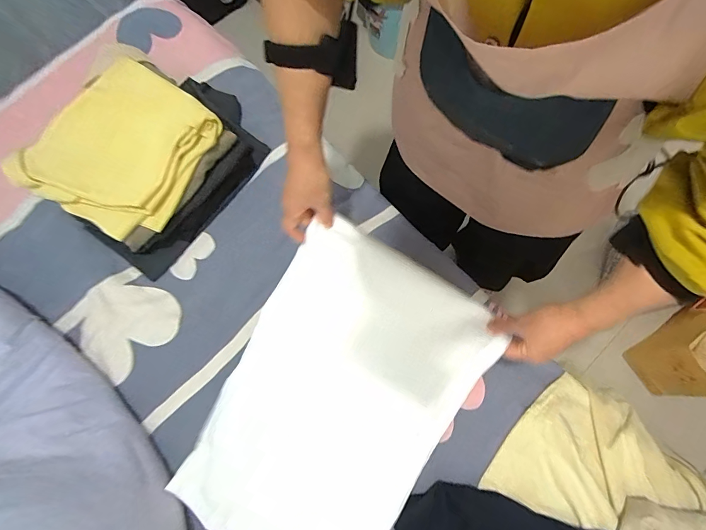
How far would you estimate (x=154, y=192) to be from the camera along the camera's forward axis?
2.249ft

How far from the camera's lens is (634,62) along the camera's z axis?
0.726ft

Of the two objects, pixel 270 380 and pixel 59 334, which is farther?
pixel 59 334

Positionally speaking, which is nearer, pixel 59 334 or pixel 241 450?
pixel 241 450

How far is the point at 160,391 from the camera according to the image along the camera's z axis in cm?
70.9

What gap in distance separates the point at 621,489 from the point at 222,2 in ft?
5.797

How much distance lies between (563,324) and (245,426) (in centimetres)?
49.9

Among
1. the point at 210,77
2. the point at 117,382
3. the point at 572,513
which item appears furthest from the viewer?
the point at 210,77

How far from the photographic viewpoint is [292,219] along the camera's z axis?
0.520 metres

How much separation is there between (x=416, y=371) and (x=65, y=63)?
0.952 meters

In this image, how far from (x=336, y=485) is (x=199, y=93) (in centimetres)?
77.2

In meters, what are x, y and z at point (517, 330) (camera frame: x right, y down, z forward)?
(0.193, 0.076, 0.444)

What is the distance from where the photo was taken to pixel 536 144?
1.478 feet

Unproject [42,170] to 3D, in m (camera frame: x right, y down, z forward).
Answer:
(-0.483, -0.148, 0.681)

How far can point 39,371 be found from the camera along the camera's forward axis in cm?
66.8

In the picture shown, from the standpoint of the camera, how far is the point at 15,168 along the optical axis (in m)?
0.667

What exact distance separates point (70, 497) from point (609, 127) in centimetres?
76.9

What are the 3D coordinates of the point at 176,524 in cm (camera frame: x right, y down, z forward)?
(-25.2, 37.7, 60.7)

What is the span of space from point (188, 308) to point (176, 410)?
0.172 meters

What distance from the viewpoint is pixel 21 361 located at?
26.16 inches

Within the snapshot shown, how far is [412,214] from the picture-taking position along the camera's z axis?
3.109ft

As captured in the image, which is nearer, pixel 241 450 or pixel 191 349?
pixel 241 450

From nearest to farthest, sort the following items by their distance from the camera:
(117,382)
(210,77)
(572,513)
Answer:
(572,513) < (117,382) < (210,77)
